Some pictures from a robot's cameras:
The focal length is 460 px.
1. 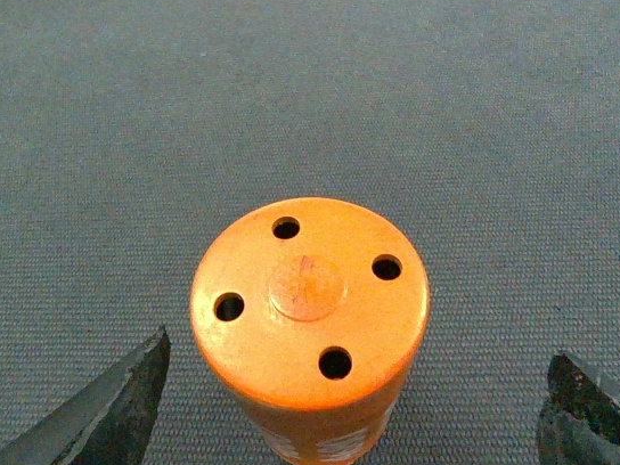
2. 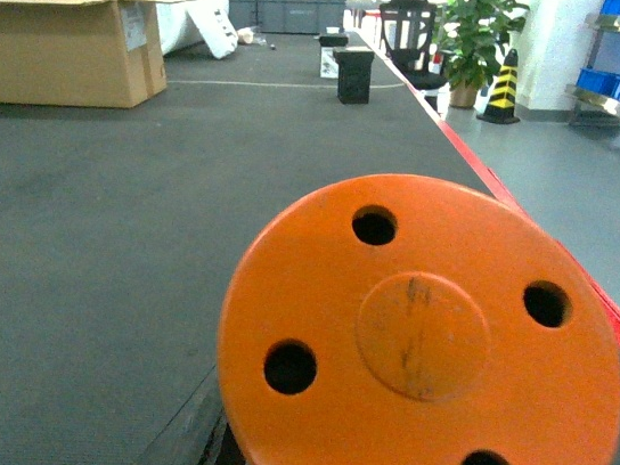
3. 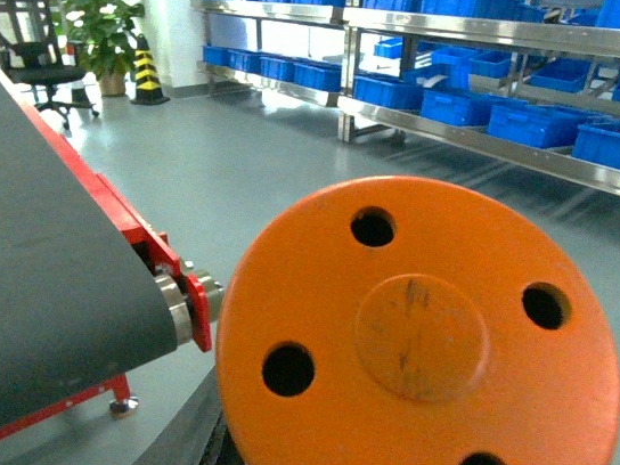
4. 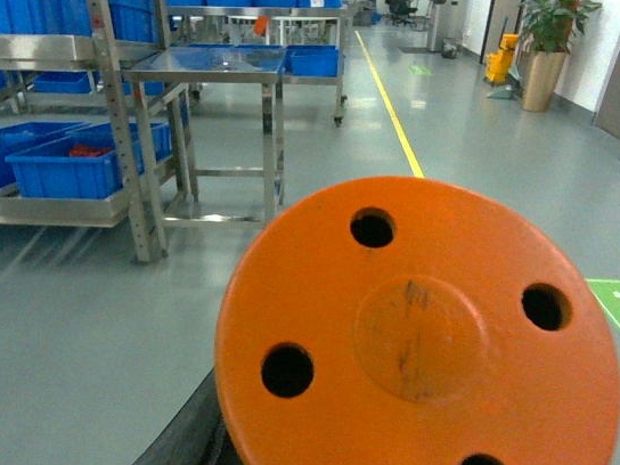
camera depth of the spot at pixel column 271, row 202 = 183.8 centimeters
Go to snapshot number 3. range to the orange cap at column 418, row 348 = 7.6 centimeters
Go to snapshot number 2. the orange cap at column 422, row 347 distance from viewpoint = 7.4 centimeters
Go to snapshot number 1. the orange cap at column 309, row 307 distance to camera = 8.0 centimeters
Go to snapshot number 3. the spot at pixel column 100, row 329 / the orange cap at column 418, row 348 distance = 44.4 centimeters
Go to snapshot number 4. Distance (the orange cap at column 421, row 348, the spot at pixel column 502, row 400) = 1.5 centimeters
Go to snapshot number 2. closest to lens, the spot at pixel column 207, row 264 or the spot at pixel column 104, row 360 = the spot at pixel column 104, row 360
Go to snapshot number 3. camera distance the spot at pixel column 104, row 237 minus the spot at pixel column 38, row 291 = 10.2 centimeters
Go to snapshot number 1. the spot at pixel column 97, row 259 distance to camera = 19.3 centimeters
